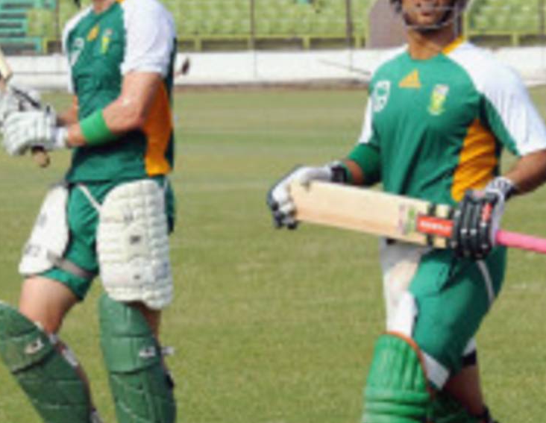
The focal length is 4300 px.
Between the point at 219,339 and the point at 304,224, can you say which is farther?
the point at 304,224

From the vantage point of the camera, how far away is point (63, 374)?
16.9m

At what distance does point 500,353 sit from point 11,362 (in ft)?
28.3

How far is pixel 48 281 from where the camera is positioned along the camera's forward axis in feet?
55.4

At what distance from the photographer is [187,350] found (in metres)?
25.7

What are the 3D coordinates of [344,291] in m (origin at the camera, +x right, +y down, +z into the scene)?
(0.52, 0.58, 31.14)

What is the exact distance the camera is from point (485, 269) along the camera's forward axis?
13.1 meters

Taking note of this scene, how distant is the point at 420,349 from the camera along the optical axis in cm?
1263

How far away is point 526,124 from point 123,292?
3803 millimetres

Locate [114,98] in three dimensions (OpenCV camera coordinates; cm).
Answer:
(-62, -44, 1669)

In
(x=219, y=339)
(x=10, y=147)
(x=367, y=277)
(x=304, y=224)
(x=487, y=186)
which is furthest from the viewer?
(x=304, y=224)

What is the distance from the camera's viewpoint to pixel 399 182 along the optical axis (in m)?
13.3

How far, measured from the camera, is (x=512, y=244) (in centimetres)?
1230

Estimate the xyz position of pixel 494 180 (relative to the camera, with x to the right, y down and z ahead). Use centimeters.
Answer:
(66, -9, 1276)

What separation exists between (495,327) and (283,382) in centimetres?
445

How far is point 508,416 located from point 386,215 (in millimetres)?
7934

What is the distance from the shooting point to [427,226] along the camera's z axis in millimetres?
12696

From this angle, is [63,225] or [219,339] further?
[219,339]

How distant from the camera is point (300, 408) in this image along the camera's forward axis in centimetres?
2149

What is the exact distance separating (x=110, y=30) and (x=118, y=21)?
0.15ft

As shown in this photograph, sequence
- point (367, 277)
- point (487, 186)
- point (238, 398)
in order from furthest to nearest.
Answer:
point (367, 277) > point (238, 398) > point (487, 186)

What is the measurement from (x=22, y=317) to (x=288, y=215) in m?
3.41

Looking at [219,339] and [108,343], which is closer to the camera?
[108,343]
